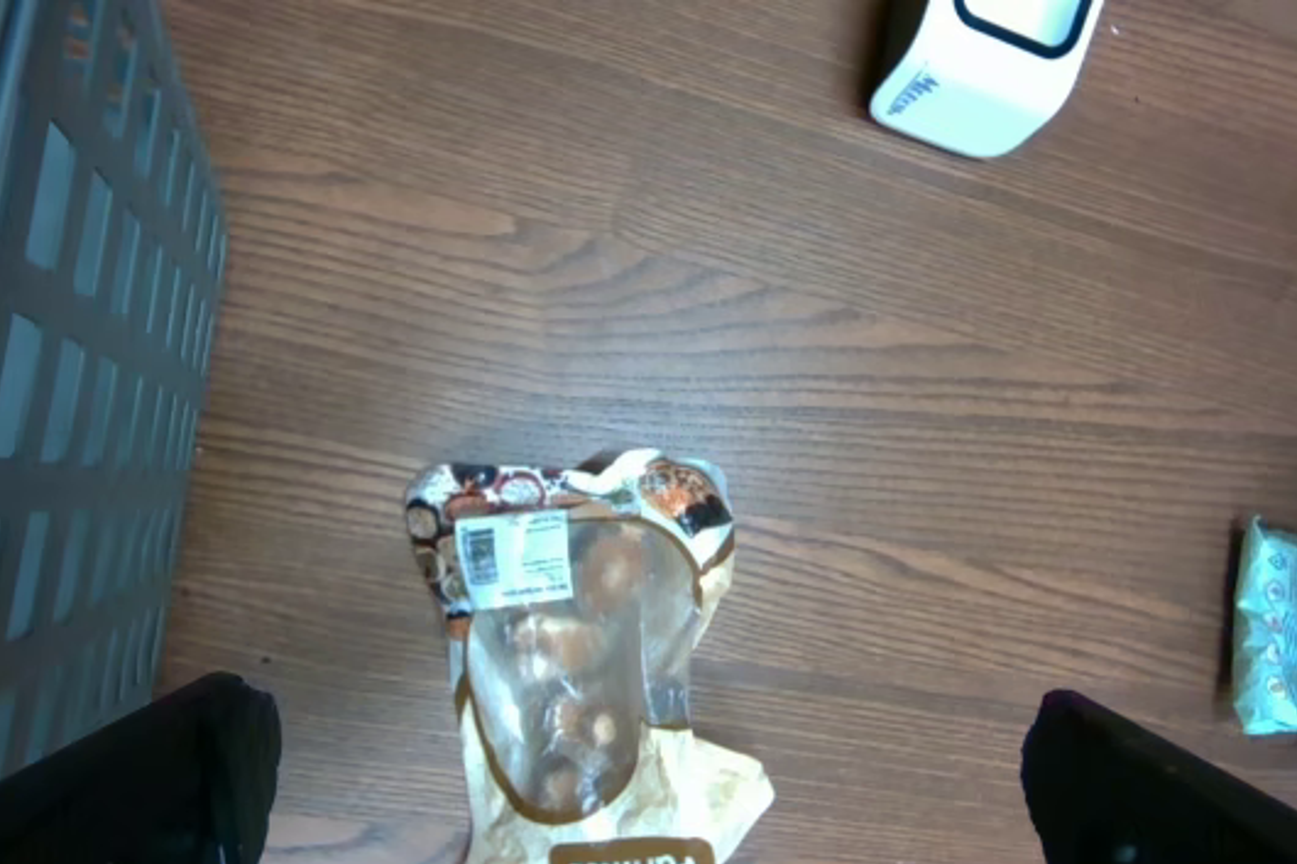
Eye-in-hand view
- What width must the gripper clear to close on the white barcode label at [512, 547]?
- 1.8 inches.
